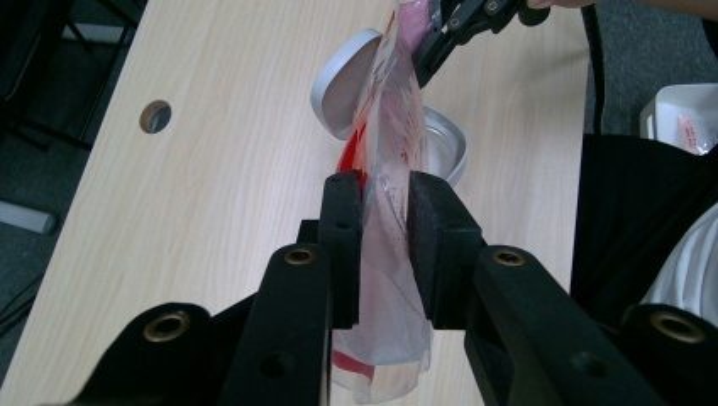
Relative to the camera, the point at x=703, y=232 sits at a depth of 35 centimetres.
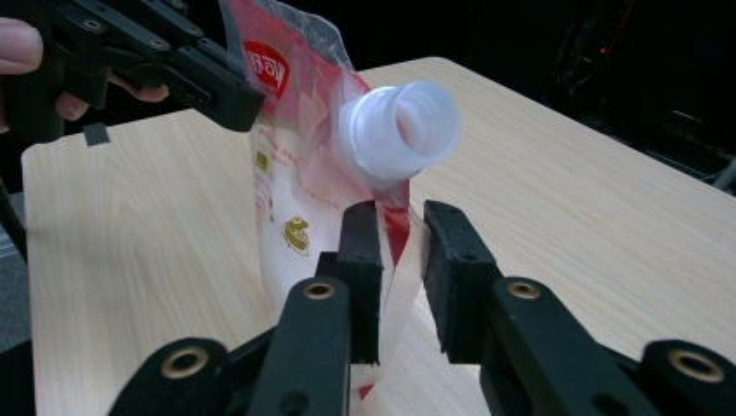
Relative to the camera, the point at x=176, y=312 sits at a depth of 26 centimetres.
